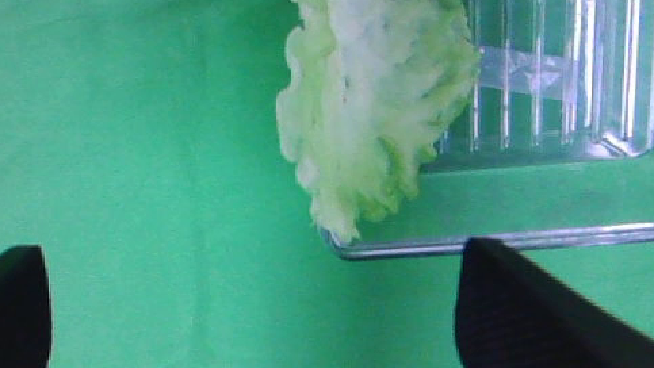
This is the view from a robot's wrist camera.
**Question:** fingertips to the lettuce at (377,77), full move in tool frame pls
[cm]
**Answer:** Right: 4.4 centimetres, up: 0.3 centimetres, forward: 11.5 centimetres.

